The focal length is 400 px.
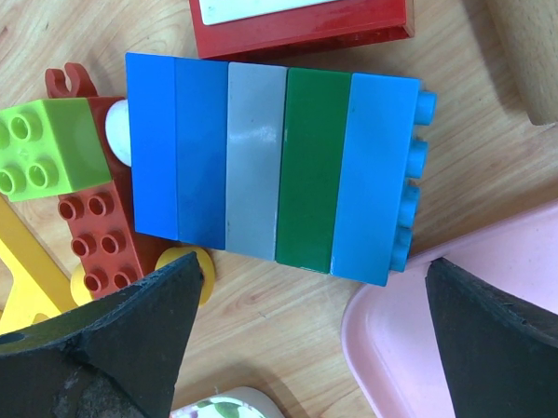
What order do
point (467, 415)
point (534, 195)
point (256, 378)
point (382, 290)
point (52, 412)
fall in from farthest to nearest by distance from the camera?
point (256, 378) → point (382, 290) → point (534, 195) → point (467, 415) → point (52, 412)

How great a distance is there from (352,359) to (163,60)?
0.435ft

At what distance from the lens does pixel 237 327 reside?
0.19 metres

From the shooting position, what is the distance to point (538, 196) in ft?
0.42

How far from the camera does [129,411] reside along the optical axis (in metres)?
0.09

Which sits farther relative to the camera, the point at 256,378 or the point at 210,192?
the point at 256,378

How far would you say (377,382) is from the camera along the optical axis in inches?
6.64

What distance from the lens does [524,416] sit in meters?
0.08

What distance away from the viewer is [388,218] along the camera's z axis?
0.12 m

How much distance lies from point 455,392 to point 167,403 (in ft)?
0.28

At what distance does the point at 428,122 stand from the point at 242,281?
109 millimetres

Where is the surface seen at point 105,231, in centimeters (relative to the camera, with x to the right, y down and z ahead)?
(-7.0, 0.9, 17.0)

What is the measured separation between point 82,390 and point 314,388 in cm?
13.3

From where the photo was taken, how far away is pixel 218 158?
0.446 feet

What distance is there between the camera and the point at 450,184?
139 mm

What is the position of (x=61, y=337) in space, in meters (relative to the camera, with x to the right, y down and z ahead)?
(-0.040, 0.024, 0.078)

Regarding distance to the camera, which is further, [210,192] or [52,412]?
[210,192]

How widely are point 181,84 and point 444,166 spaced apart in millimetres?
93

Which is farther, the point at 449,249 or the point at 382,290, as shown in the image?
the point at 382,290

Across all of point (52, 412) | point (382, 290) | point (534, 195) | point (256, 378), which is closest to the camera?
point (52, 412)

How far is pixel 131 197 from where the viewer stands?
168 mm

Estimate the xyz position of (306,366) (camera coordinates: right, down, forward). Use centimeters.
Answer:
(1.3, 7.3, 18.5)

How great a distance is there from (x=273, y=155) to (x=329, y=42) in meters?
0.04
